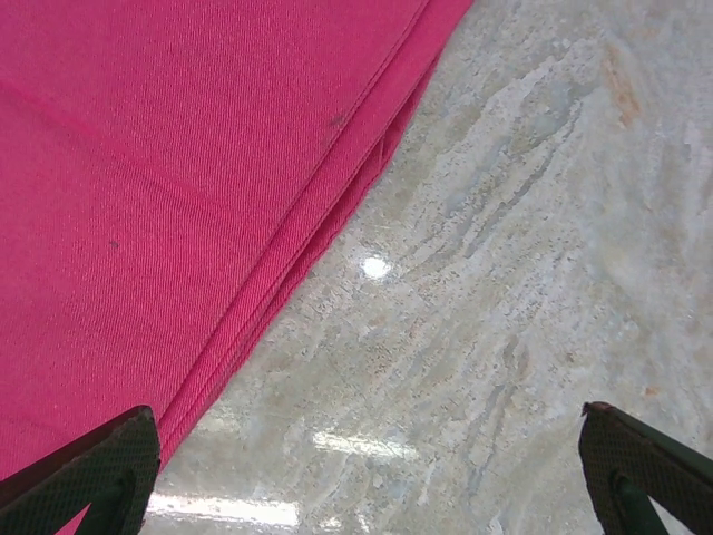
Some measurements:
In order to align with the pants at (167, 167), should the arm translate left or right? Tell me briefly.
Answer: Left.
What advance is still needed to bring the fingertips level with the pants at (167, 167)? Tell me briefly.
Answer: 15.5 centimetres or so.
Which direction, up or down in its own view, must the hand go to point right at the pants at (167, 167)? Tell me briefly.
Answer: Up, as the camera sees it.
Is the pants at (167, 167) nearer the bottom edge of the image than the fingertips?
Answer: No.
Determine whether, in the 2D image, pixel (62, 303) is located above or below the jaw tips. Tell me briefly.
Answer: In the 2D image, pixel (62, 303) is above the jaw tips.
